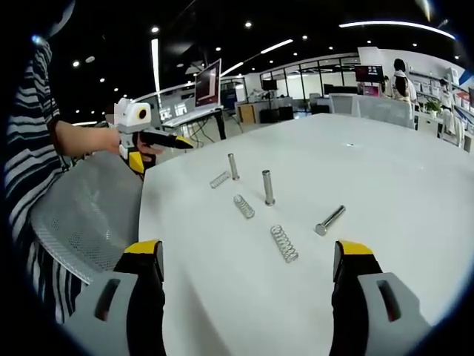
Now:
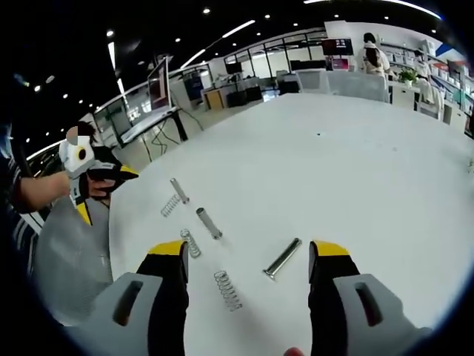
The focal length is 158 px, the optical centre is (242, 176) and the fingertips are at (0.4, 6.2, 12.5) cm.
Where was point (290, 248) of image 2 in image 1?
[338, 211]
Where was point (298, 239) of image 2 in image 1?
[343, 206]
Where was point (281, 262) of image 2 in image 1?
[332, 218]
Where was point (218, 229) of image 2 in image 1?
[272, 196]
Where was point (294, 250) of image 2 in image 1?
[340, 212]
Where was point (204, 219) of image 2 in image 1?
[266, 181]
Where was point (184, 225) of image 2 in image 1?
[235, 193]
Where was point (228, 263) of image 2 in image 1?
[281, 221]
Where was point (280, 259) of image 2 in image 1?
[331, 217]
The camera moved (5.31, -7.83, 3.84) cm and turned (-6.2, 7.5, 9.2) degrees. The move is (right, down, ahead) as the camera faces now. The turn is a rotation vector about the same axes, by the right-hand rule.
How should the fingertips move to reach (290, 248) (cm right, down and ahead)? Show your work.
In image 1: (338, 211)
Lens distortion: too large to triangulate
Estimated depth ≈ 16.5 cm
Right of the camera ≈ 5.7 cm
Down from the camera ≈ 8.5 cm
From the fingertips = (right, down, depth) − fingertips = (5.7, 8.5, 16.5) − (0.4, 6.2, 12.5) = (5.3, 2.3, 4.0) cm
Would the fingertips close on that exact spot? no
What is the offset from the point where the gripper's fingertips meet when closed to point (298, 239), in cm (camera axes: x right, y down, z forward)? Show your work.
In image 1: (343, 206)
Lens distortion: too large to triangulate
Estimated depth ≈ 17.2 cm
Right of the camera ≈ 6.8 cm
Down from the camera ≈ 7.6 cm
From the fingertips = (right, down, depth) − fingertips = (6.8, 7.6, 17.2) − (0.4, 6.2, 12.5) = (6.4, 1.4, 4.7) cm
Would the fingertips close on that exact spot? no
